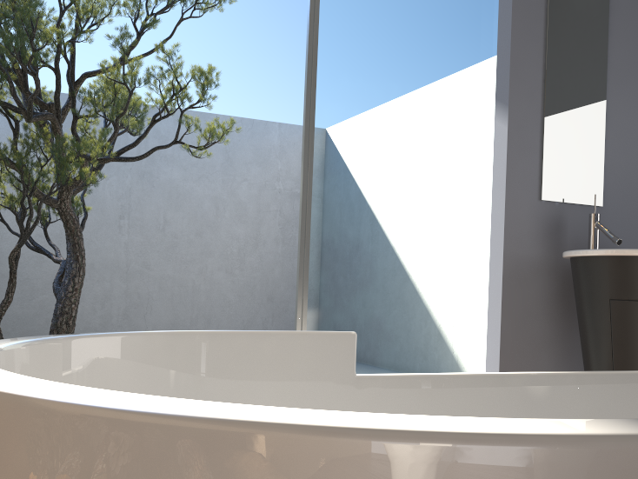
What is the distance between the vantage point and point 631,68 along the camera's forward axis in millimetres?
3614

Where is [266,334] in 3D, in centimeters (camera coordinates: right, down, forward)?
(-8, 15, 121)

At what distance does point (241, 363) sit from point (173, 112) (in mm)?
4034

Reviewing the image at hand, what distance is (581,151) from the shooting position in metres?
3.46

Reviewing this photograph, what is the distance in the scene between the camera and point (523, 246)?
3.33m

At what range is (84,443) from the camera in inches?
17.7

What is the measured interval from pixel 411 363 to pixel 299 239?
726 mm

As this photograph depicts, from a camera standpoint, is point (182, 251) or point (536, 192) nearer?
point (536, 192)

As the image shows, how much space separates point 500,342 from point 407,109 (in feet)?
3.51

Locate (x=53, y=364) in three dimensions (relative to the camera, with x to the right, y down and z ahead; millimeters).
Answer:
(-313, 148, 918)

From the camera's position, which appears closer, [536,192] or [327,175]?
[327,175]

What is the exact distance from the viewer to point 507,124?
3.33 meters

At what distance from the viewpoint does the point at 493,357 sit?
330 cm

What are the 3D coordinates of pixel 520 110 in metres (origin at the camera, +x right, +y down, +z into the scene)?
(0.88, -0.56, 3.35)

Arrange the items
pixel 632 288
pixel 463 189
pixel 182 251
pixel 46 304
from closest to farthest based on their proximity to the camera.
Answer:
pixel 632 288, pixel 463 189, pixel 46 304, pixel 182 251

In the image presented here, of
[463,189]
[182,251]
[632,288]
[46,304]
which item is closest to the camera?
[632,288]

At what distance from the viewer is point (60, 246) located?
8.29 meters

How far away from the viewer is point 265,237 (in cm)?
918

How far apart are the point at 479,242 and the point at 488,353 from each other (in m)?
0.49

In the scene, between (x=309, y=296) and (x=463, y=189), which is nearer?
(x=309, y=296)

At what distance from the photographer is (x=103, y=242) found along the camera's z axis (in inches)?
333

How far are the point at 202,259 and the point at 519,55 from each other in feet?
19.8

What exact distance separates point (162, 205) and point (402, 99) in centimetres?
586
